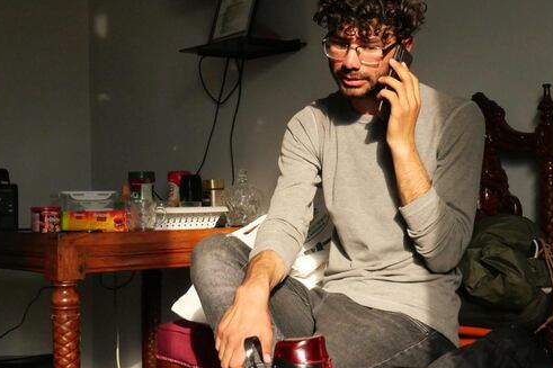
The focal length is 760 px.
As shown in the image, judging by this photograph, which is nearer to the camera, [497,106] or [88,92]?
[497,106]

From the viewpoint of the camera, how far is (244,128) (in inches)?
98.0

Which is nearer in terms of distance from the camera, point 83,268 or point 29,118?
point 83,268

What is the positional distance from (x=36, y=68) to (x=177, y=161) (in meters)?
0.79

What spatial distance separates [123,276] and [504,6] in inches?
73.4

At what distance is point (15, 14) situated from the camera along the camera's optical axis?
10.1ft

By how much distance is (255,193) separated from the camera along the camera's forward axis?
2.35 m

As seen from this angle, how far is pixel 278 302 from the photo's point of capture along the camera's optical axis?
145 centimetres

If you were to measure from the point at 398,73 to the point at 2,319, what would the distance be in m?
2.11

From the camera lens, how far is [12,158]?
3032 millimetres

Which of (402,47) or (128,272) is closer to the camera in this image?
(402,47)

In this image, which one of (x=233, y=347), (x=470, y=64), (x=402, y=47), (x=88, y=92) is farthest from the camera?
(x=88, y=92)

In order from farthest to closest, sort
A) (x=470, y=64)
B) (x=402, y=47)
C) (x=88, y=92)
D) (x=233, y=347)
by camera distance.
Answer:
(x=88, y=92), (x=470, y=64), (x=402, y=47), (x=233, y=347)

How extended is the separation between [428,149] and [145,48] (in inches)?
66.9

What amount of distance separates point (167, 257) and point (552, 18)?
42.4 inches

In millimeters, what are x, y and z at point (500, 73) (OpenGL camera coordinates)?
(525, 259, -1769)

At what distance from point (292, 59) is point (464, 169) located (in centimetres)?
95

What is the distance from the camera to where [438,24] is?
191cm

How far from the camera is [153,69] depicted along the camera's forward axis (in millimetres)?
2911

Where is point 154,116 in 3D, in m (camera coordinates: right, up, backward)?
(-0.47, 0.26, -2.92)

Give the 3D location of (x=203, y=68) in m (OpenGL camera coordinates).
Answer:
(-0.26, 0.41, -2.68)

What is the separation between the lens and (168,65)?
284 cm

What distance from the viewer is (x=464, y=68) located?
185cm
